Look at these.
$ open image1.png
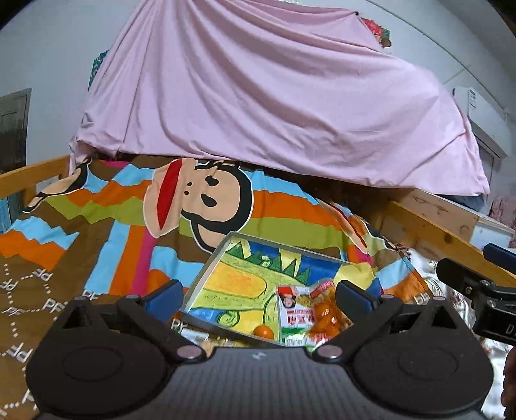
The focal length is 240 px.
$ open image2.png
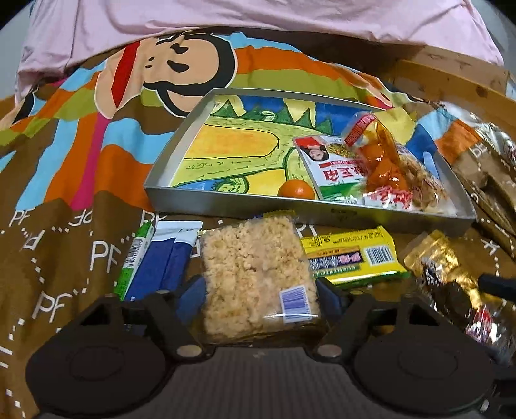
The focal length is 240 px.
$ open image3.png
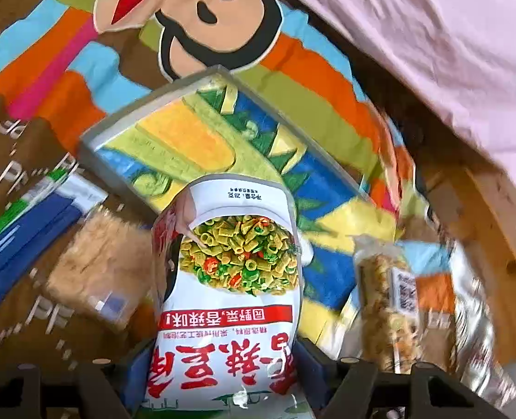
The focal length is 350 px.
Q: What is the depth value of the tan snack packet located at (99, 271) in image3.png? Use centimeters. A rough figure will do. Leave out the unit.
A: 24
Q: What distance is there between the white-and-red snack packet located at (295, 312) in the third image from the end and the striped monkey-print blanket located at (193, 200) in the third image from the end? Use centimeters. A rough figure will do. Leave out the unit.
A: 36
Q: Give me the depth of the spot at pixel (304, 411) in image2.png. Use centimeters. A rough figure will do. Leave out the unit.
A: 4
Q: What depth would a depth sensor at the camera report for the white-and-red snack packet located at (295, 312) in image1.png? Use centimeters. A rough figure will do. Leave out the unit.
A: 41
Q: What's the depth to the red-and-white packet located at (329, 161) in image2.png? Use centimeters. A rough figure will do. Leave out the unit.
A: 27
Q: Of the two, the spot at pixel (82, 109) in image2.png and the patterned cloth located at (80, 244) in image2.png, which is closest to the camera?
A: patterned cloth located at (80, 244) in image2.png
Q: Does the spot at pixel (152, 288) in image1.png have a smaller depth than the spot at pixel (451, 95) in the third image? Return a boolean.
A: True
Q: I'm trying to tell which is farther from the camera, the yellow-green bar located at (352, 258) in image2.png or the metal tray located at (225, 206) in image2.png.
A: metal tray
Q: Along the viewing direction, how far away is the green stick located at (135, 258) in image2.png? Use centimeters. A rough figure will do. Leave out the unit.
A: 17
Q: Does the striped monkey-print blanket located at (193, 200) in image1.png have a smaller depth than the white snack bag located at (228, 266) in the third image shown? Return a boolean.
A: False
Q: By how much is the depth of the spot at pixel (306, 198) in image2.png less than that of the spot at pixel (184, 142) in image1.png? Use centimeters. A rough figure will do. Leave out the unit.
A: 48
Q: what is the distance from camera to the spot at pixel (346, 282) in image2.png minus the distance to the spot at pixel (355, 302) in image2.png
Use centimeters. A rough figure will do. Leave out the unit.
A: 7
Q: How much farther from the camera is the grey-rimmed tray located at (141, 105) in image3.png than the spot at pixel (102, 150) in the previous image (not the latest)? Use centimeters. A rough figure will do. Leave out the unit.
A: 14
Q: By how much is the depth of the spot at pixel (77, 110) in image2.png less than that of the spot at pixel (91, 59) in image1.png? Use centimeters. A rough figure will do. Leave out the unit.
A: 44
